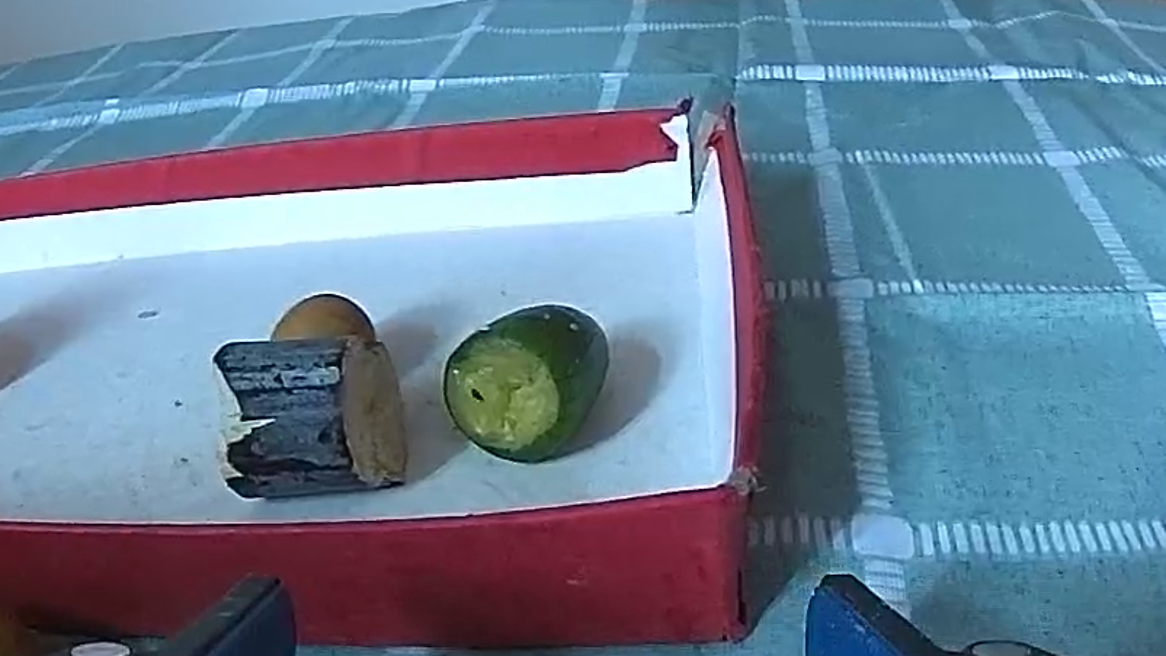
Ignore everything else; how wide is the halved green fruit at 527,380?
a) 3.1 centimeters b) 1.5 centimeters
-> a
